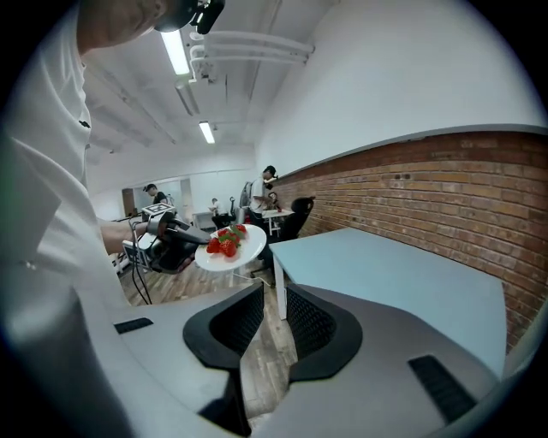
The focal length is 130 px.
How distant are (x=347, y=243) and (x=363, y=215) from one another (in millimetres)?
368

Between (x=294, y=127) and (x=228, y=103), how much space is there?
68.23 inches

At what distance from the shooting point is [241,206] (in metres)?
2.054

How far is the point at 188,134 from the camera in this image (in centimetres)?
310.1

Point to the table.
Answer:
(393, 275)

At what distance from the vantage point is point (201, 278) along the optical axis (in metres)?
1.661

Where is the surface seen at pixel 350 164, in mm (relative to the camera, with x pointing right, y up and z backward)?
(659, 492, -1020)

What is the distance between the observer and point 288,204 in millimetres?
2490

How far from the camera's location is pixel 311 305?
0.073 meters

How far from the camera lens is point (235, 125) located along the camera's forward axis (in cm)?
296.5

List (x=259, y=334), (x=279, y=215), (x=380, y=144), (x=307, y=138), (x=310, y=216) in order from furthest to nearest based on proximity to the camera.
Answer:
1. (x=279, y=215)
2. (x=310, y=216)
3. (x=307, y=138)
4. (x=259, y=334)
5. (x=380, y=144)

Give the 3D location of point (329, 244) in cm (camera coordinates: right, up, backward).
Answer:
(35.0, -16.6, -82.5)

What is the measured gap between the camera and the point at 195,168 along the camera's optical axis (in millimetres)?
3921

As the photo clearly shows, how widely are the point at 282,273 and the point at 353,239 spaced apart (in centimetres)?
57.5

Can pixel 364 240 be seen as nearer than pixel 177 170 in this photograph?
Yes

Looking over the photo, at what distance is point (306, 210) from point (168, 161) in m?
5.134

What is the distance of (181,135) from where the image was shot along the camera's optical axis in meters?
3.051

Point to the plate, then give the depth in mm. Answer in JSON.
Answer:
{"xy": [245, 245], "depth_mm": 272}
